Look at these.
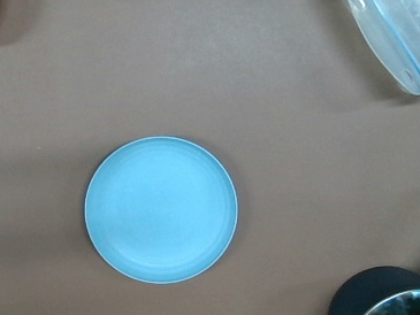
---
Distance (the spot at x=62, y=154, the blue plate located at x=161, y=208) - 150 millimeters
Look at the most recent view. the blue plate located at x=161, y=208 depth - 593 millimeters
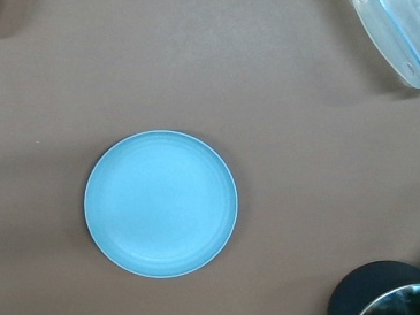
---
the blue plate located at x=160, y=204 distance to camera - 591 millimeters
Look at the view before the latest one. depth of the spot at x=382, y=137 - 613 millimeters
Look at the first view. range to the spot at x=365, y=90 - 602 millimeters
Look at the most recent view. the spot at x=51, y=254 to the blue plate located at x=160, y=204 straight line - 169 millimeters
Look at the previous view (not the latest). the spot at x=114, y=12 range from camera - 555 millimeters
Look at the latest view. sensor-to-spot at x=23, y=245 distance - 583 millimeters
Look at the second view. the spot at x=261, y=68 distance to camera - 582 millimeters
